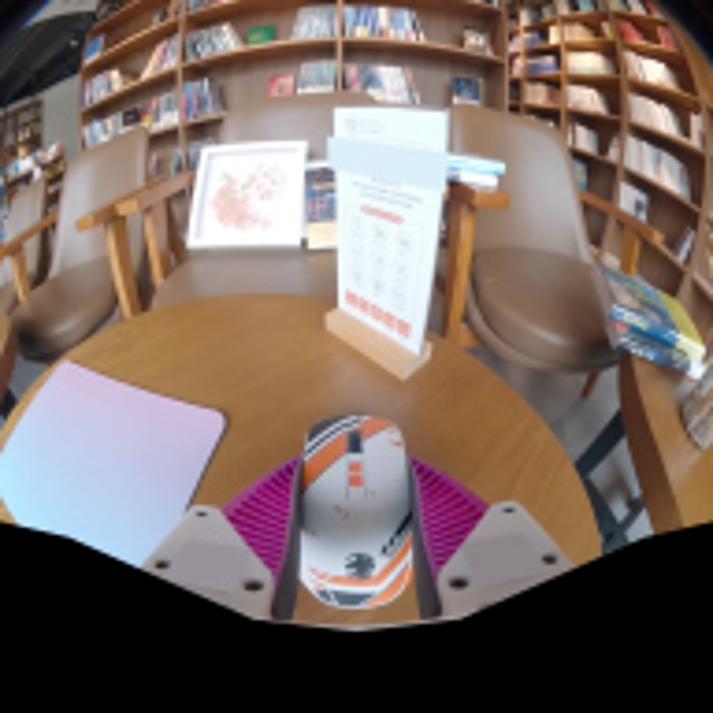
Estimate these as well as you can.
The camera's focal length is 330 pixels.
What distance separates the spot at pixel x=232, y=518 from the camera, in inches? 3.9 in.
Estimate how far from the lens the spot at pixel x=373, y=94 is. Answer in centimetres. 118.8 cm.
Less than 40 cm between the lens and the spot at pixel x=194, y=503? Yep.
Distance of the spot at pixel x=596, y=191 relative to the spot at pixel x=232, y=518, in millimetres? 2948 mm.
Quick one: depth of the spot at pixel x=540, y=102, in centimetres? 192.2 cm.
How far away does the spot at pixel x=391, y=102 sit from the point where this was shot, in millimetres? 1216 mm.
